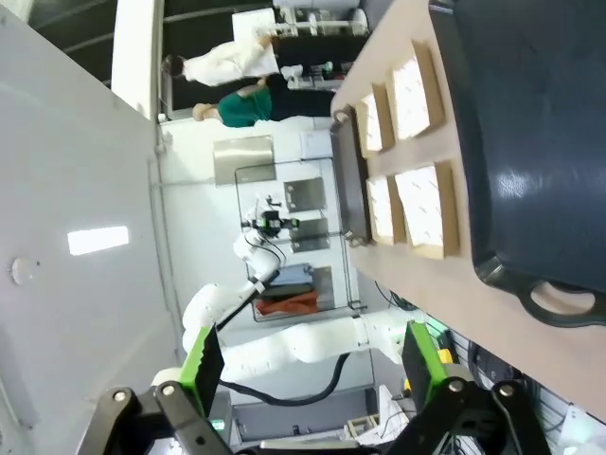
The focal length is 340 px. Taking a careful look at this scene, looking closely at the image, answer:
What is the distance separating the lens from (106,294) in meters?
2.635

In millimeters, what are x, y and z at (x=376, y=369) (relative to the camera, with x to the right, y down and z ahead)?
(887, 1723, 4147)

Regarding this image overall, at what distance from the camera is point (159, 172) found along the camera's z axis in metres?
4.291

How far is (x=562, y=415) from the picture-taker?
15.13 inches

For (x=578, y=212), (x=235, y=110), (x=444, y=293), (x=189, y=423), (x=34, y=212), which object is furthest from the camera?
(x=235, y=110)

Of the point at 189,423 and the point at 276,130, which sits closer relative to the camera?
the point at 189,423

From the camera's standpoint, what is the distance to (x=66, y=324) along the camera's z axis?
1948mm

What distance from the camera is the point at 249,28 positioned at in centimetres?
324.5

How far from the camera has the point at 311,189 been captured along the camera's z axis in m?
4.400

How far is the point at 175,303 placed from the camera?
4326 mm

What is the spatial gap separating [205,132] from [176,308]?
2.413 meters

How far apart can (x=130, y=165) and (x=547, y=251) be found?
3.968 m

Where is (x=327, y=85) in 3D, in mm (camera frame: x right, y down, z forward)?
(189, -1443, 3108)

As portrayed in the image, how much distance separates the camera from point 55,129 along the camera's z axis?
2.010 metres

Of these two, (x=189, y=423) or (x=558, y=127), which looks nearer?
(x=189, y=423)

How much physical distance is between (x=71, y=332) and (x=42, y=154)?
4.209 feet

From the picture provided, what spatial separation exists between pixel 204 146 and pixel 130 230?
5.305ft

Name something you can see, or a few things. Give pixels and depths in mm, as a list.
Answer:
- black tray (531, 113): 274 mm
- boxes (427, 209): 510 mm
